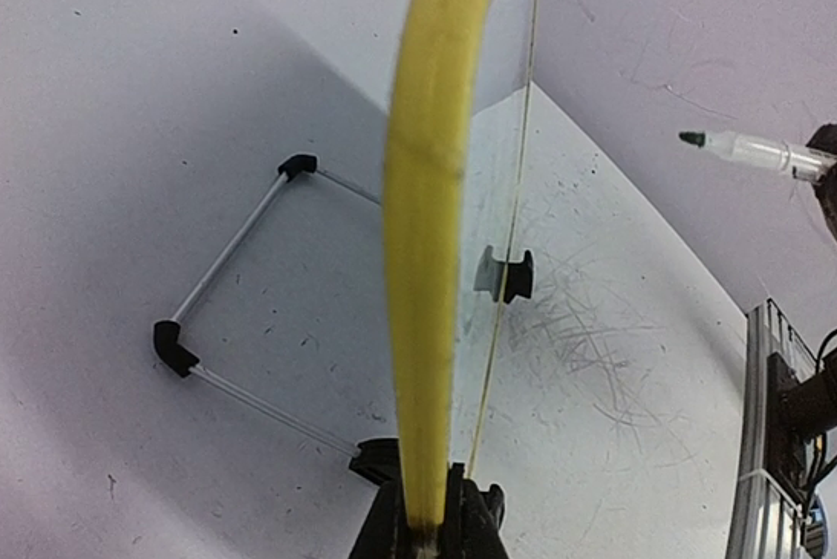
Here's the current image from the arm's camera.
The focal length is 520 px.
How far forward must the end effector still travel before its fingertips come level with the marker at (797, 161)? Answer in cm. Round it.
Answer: 6 centimeters
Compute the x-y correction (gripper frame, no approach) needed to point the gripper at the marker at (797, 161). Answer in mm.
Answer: 102 millimeters to the right, 53 millimeters up
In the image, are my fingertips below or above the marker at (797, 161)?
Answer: below
